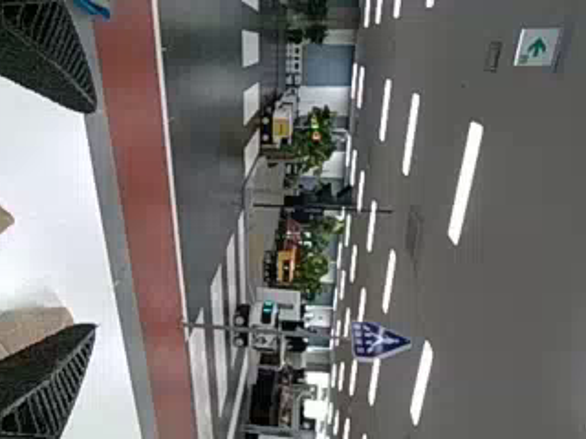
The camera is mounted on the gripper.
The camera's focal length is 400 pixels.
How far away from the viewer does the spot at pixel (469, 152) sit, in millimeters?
4047 millimeters
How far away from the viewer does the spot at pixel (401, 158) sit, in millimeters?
7001 millimeters
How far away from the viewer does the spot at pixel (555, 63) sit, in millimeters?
2777 millimeters
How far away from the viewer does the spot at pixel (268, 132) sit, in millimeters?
9129 millimeters
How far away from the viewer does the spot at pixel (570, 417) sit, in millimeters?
2527 millimeters
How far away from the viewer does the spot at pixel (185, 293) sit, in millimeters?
3719 millimeters
